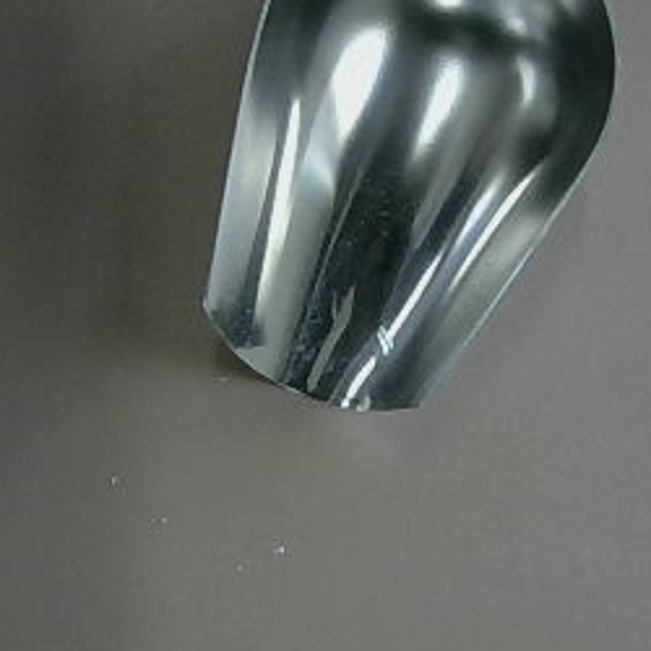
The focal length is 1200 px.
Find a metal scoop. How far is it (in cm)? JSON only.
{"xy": [433, 58], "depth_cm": 33.6}
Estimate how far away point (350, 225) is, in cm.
33.9
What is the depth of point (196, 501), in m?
0.356
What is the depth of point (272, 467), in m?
0.358
